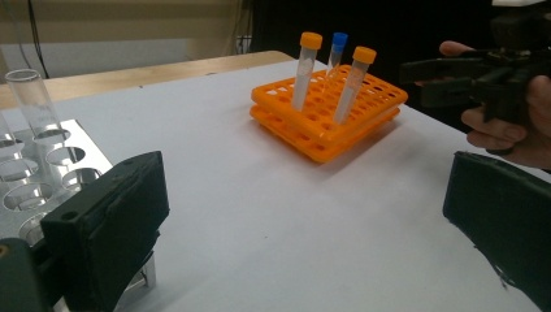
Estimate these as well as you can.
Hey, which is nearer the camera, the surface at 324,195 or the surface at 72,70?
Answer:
surface at 324,195
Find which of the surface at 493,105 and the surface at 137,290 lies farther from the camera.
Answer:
surface at 493,105
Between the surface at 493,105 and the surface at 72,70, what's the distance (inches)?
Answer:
84.5
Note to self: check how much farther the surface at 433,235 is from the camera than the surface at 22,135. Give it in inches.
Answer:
4.4
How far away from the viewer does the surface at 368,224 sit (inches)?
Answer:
10.8
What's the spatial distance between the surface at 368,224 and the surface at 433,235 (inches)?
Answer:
2.7
